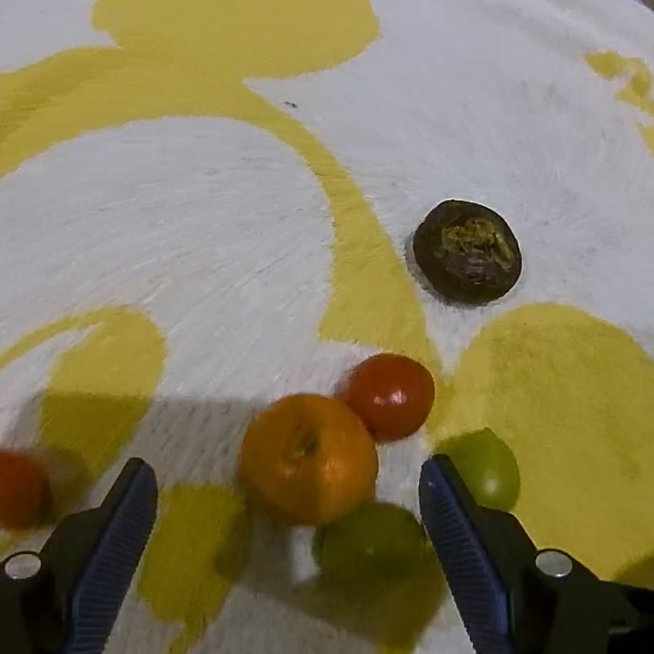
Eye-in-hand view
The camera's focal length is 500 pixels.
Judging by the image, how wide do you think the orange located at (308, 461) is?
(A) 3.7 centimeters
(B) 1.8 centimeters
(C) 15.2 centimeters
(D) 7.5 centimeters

A

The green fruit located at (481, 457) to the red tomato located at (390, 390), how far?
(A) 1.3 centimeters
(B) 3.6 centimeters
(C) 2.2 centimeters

B

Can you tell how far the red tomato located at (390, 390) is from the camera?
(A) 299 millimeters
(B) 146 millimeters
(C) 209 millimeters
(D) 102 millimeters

B

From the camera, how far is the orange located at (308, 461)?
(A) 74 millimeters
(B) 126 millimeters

B

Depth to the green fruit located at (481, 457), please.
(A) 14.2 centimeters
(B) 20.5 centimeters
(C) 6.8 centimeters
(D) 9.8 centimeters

A

